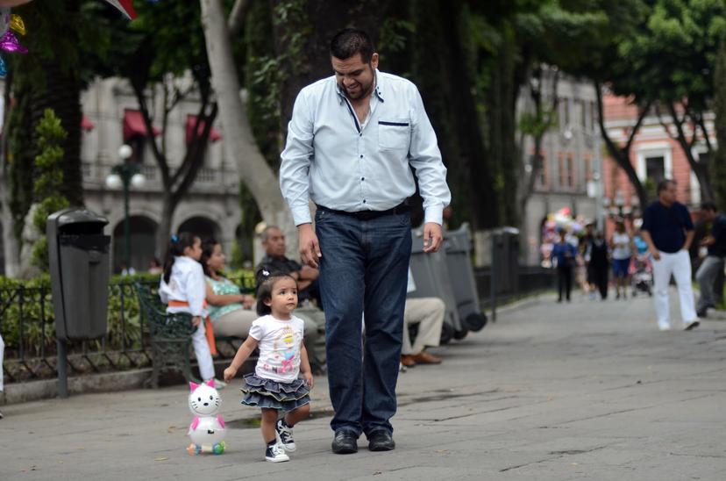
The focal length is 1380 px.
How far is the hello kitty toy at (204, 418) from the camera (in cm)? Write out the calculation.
Opposite edges: (206, 383), (206, 453)
True size ≈ 35.3 cm
Size in the image = 453 - 383 = 70 px
Depth = focal length * true size / size in the image = 1380 * 35.3 / 70 = 695.9 cm
